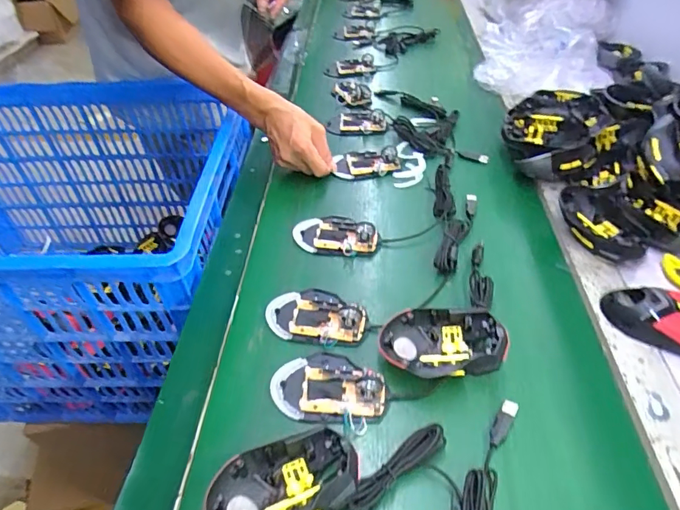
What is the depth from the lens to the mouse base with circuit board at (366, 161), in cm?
70.8
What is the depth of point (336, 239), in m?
0.58
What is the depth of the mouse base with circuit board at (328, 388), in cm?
44.5
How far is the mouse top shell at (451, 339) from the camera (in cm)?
45.6
